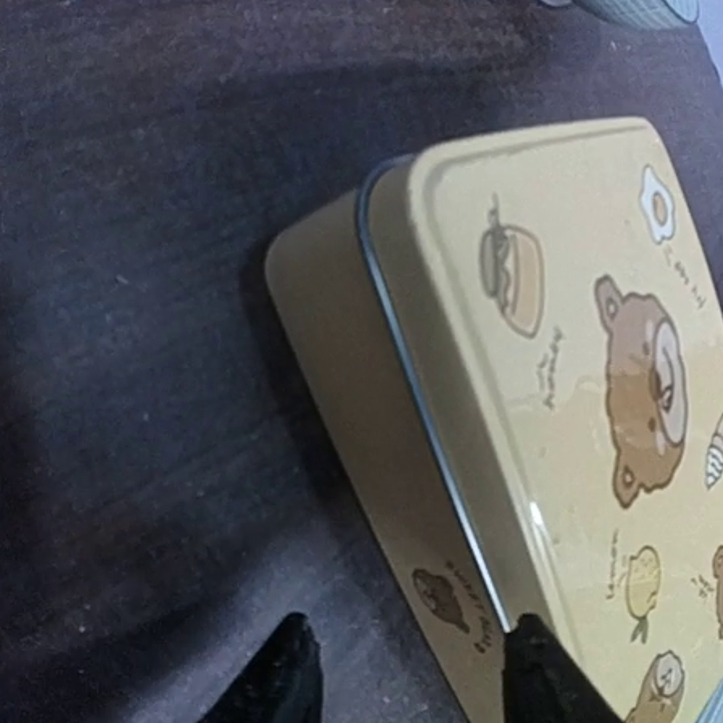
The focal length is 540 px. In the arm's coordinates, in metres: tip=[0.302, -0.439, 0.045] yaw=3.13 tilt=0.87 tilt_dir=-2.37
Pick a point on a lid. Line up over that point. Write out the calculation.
Lid: pixel (557, 238)
Spot straight below the gripper: (316, 595)
Gap right in the image ≈ 0.021 m
Gap up in the image ≈ 0.077 m
Image right, in the arm's axes = (cos(yaw), sin(yaw)) = (cos(3.13), sin(3.13)) = (-1.000, 0.012)
Image up, in the arm's axes = (-sin(yaw), cos(yaw)) = (-0.012, -1.000)
Move = gap right × image right + gap up × image up = 0.021 × (-1.000, 0.012) + 0.077 × (-0.012, -1.000) = (-0.022, -0.077) m
Target = tip + move = (0.302, -0.439) + (-0.022, -0.077) = (0.280, -0.516) m
Distance to move = √((-0.022)² + (-0.077)²) = 0.080 m
Lined up before moving (within 0.02 m)? 0.080 ≥ 0.02, so no
